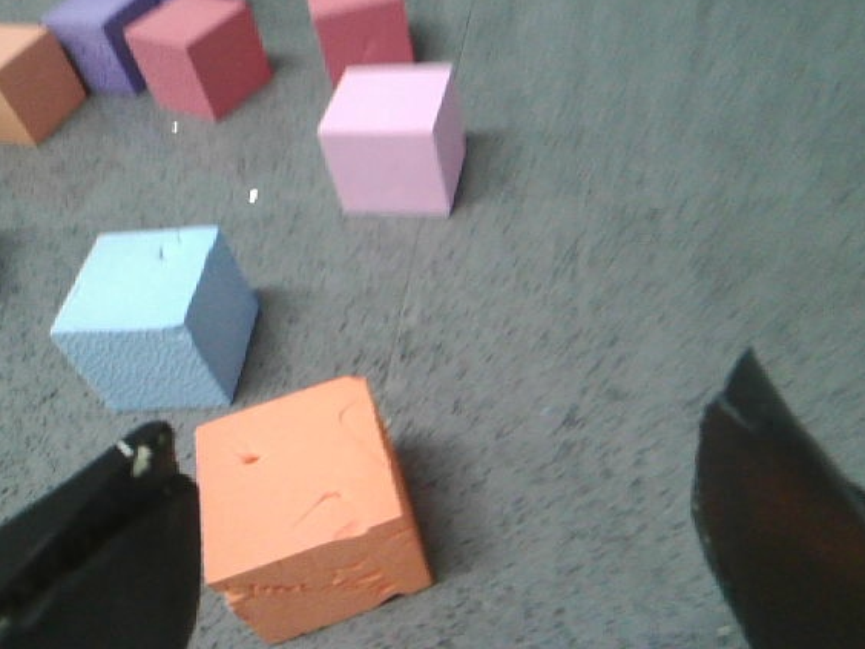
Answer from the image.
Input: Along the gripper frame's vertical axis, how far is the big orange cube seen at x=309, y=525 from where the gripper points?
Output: down by 0.090 m
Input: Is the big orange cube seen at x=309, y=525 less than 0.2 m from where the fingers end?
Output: yes
